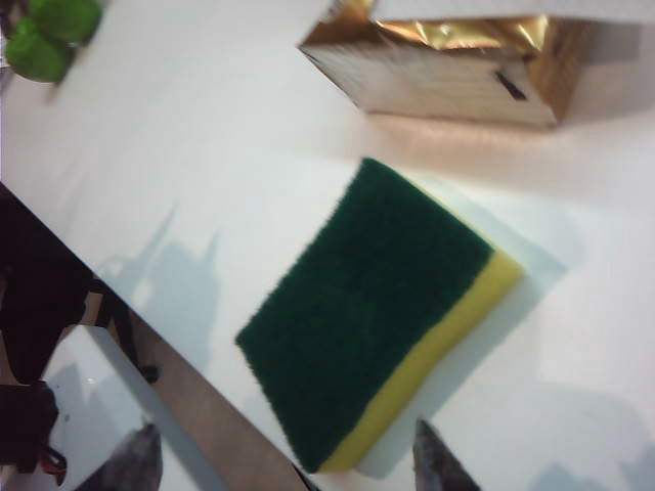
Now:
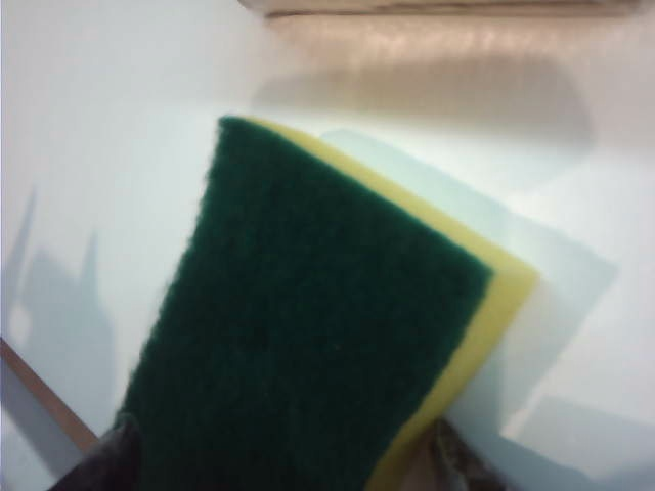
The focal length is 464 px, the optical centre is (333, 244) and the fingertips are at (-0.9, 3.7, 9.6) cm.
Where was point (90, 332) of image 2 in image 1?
[201, 295]
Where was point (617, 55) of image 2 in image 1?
[545, 151]
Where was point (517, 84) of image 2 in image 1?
[499, 160]
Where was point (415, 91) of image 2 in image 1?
[444, 159]
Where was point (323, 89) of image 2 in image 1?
[395, 155]
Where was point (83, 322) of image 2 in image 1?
[197, 289]
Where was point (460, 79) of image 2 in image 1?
[469, 155]
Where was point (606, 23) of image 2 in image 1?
[539, 136]
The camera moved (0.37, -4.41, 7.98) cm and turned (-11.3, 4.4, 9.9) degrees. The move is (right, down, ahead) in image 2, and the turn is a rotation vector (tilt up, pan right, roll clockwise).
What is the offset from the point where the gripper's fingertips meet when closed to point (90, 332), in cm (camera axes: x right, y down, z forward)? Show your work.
Same point in image 1: (201, 295)
Lens distortion: small
Corrected for the turn = (201, 295) rotated by (11.3, -4.4, -9.9) degrees = (166, 229)
Shift in y = 229 - 332 = -103 px
Pixels from centre = 229 - 244 = -15 px
Depth = (focal length * move down - pixels from centre * move ahead) / shift = (464 * (-4.41) - (-15) * 7.98) / (-103) = (-2046.24 - (-119.7)) / (-103) = -1926.54 / (-103) = 18.7 cm
Right of the camera = (x - centre x) * depth / focal length = (90 - 333) * 18.7 / 464 = -9.8 cm
Down from the camera = (y - centre y) * depth / focal length = (332 - 244) * 18.7 / 464 = 3.5 cm
Offset = (right, down, depth) - fingertips = (-9.8, 3.5, 18.7) - (-0.9, 3.7, 9.6) = (-8.9, -0.2, 9.1) cm
Between the fingers? no
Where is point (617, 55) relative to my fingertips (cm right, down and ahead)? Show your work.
Same point in image 1: (545, 151)
Lens distortion: small
Corrected for the turn = (545, 151) rotated by (11.3, -4.4, -9.9) degrees = (489, 21)
Shift in x = 489 - 617 = -128 px
Pixels from centre = 489 - 333 = 156 px
Depth = (focal length * move right - pixels from centre * move ahead) / shift = (464 * 0.37 - 156 * 7.98) / (-128) = (171.68 - 1244.88) / (-128) = -1073.2 / (-128) = 8.4 cm
Right of the camera = (x - centre x) * depth / focal length = (617 - 333) * 8.4 / 464 = 5.1 cm
Down from the camera = (y - centre y) * depth / focal length = (55 - 244) * 8.4 / 464 = -3.4 cm
Offset = (right, down, depth) - fingertips = (5.1, -3.4, 8.4) - (-0.9, 3.7, 9.6) = (6.0, -7.1, -1.2) cm
Between the fingers? no
